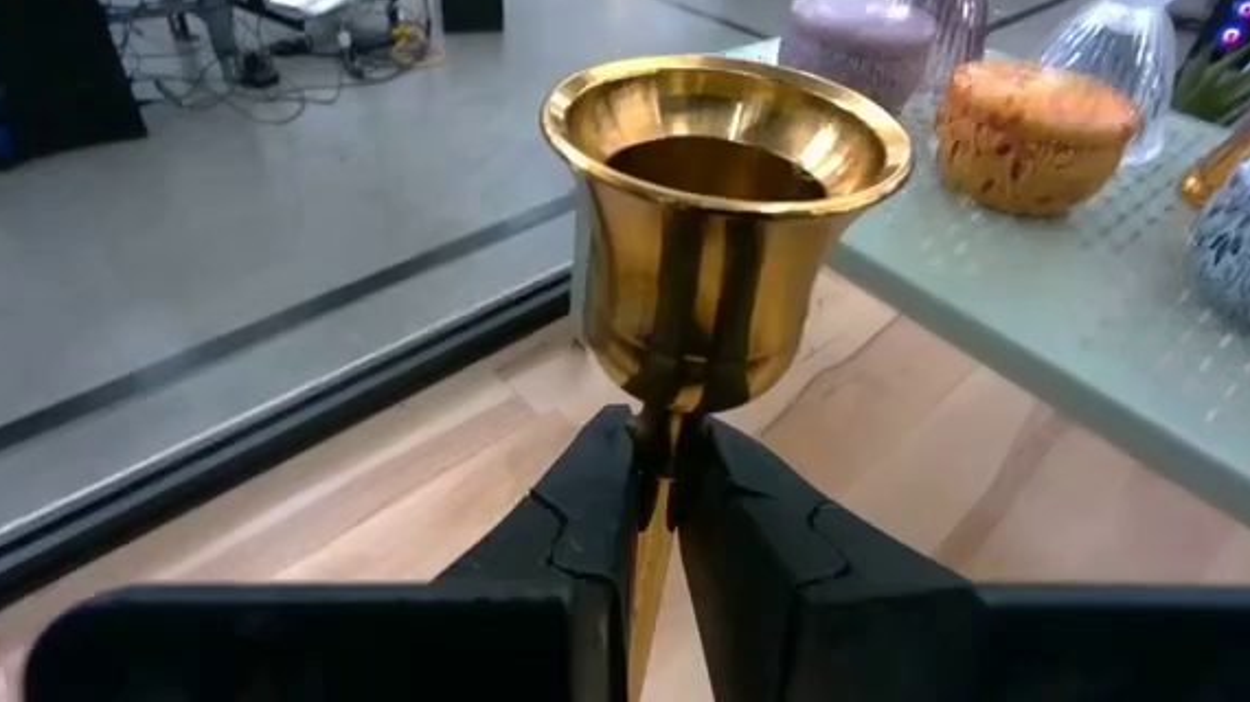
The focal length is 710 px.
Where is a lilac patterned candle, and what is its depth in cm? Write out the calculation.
Pixel: (860, 36)
Edge pixels: (790, 14), (924, 68)
Span in pixels = √((924 - 790)² + (68 - 14)²) = 144 px
Real span ≈ 6.0 cm
Depth = focal length × real span / span in pixels = 710 × 6.0 / 144 = 29.6 cm
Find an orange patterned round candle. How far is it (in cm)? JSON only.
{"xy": [1036, 123], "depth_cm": 24.2}
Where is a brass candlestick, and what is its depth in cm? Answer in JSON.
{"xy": [729, 154], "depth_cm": 9.8}
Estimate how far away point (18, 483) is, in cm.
136.2
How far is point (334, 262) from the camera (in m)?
1.983
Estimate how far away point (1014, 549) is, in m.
0.324
